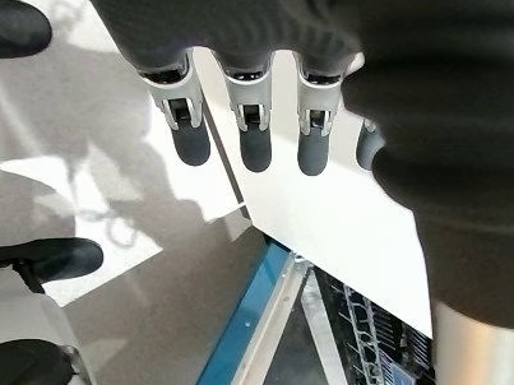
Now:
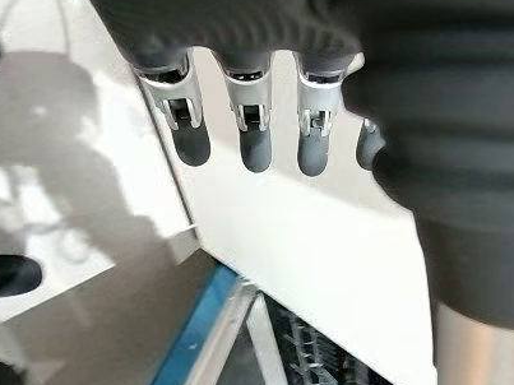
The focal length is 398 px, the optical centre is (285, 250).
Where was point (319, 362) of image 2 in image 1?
[375, 341]
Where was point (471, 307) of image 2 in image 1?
on the gripper
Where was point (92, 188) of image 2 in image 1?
[143, 169]
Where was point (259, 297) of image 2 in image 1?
[311, 274]
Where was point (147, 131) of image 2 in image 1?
hidden
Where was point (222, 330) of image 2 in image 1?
[275, 308]
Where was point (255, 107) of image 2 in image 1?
on the gripper
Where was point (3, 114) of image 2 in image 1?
[56, 98]
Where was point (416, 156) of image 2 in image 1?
on the gripper
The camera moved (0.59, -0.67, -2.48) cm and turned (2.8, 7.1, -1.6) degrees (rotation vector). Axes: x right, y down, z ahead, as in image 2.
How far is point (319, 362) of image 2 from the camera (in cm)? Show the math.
Same point in image 1: (375, 341)
Lens distortion: small
With the camera's turn undone = (375, 341) rotated by (-2.8, -7.1, 1.6) degrees = (322, 362)
Disparity in x = 322 - 319 = 3 px, too small to triangulate
Depth by eye ~ 71.2 cm
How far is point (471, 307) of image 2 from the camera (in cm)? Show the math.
Same point in image 1: it moves with the camera, so can't triangulate
Depth by eye ~ 7.0 cm
